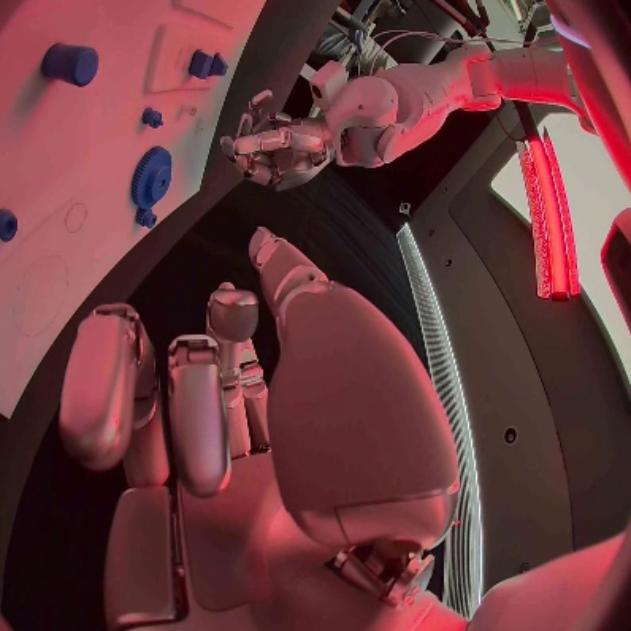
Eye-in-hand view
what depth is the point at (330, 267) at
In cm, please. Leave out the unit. 138.0
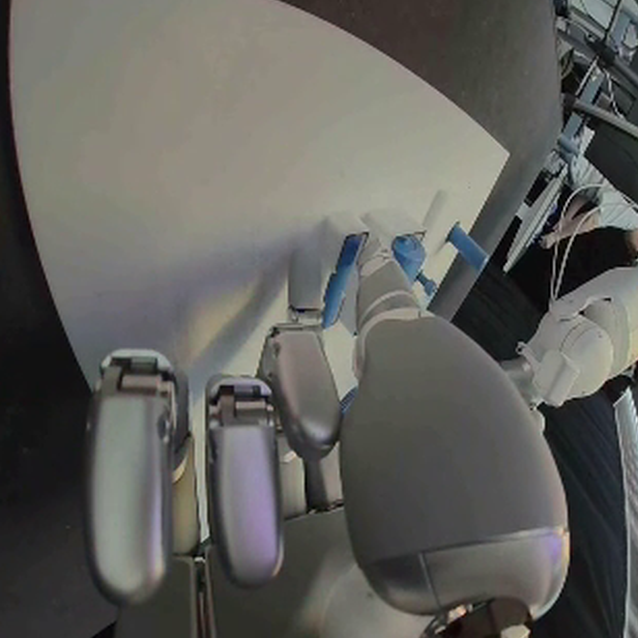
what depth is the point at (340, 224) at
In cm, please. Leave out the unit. 13.3
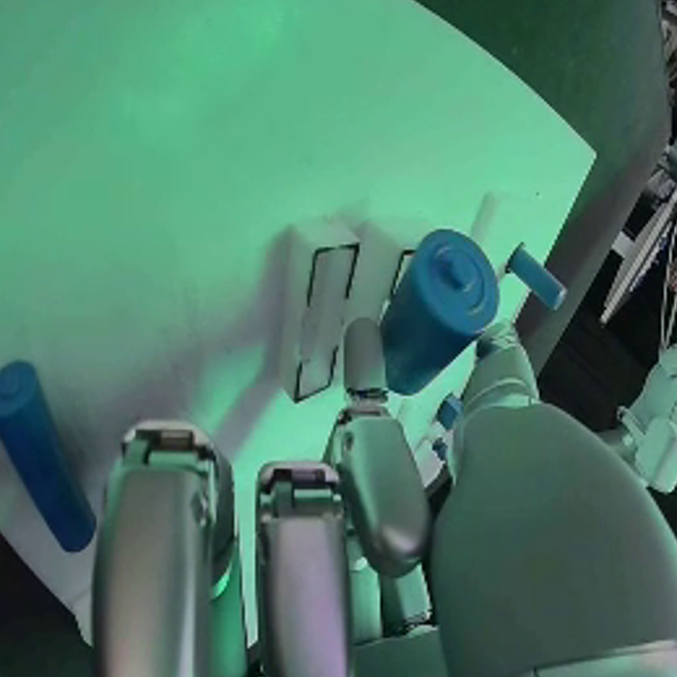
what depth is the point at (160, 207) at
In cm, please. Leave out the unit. 8.7
